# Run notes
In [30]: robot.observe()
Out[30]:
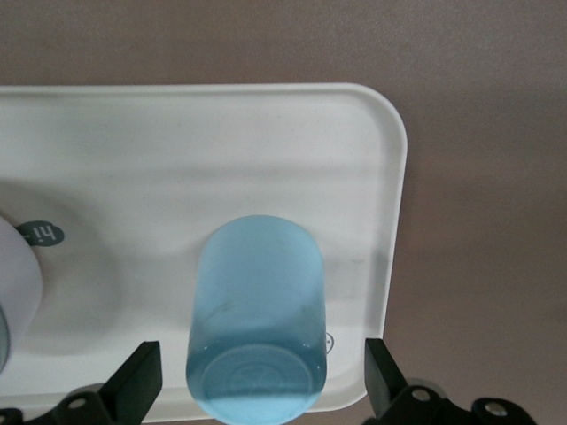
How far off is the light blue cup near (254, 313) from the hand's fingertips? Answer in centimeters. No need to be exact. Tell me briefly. About 4 centimeters from the light blue cup near (254, 313).
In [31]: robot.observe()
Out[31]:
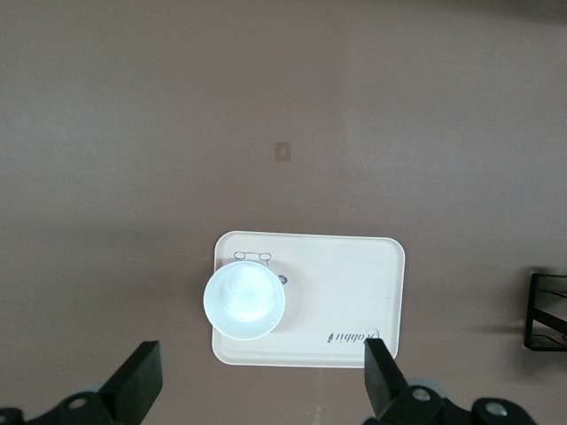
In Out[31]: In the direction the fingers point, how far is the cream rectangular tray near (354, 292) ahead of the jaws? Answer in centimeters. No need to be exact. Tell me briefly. 39 centimeters.
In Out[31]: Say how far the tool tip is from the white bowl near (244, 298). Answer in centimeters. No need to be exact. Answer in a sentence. I'd put it at 39 centimeters.
